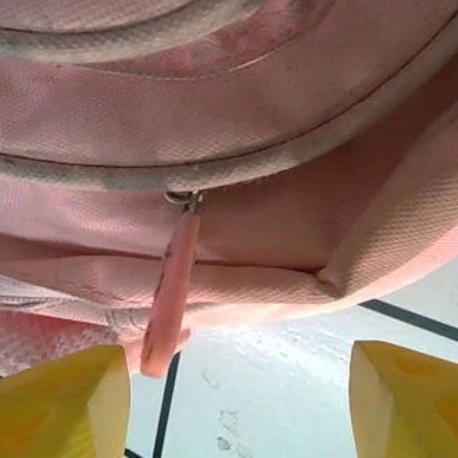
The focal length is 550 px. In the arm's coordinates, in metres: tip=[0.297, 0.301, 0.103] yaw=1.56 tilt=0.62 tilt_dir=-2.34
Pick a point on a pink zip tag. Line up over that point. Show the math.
Pink zip tag: pixel (175, 282)
Going straight down, the gripper lands at: (286, 330)
Offset right in the picture ≈ -0.014 m
Offset up in the picture ≈ 0.013 m
Picture right, in the arm's axes = (cos(yaw), sin(yaw)) = (cos(1.56), sin(1.56)) = (0.011, 1.000)
Picture up, in the arm's axes = (-sin(yaw), cos(yaw)) = (-1.000, 0.011)
Move = offset right · picture right + offset up · picture up = -0.014 · (0.011, 1.000) + 0.013 · (-1.000, 0.011) = (-0.013, -0.014) m
Target = tip + move = (0.297, 0.301) + (-0.013, -0.014) = (0.284, 0.287) m
Distance to move = √((-0.013)² + (-0.014)²) = 0.019 m
Lined up before the move (within 0.02 m)? 0.019 < 0.02, so yes
